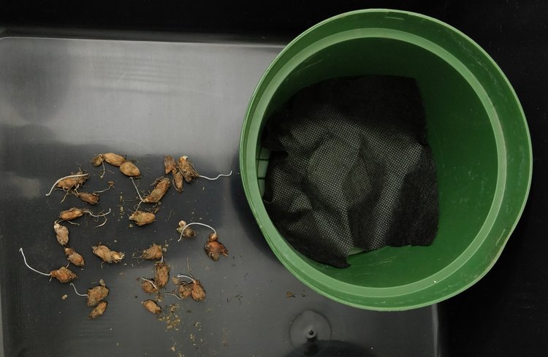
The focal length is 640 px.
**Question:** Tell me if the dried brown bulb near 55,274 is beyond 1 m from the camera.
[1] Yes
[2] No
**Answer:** [2]

